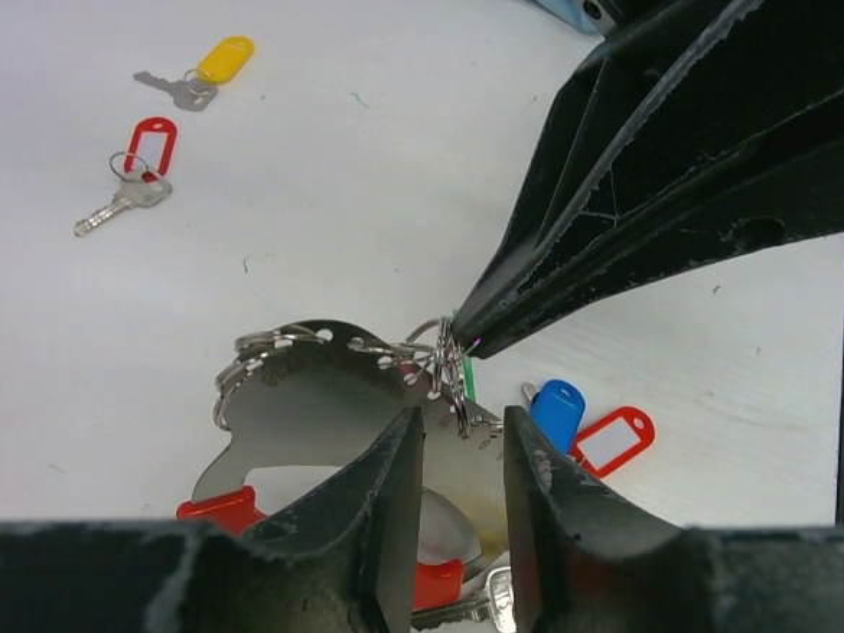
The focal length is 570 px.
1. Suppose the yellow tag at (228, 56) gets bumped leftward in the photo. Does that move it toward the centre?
no
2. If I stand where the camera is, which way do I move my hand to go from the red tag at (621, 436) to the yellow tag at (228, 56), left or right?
left
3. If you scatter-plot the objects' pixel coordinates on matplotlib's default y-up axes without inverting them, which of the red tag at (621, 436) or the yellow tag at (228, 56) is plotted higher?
the red tag
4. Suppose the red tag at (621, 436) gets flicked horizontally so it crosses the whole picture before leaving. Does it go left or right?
left
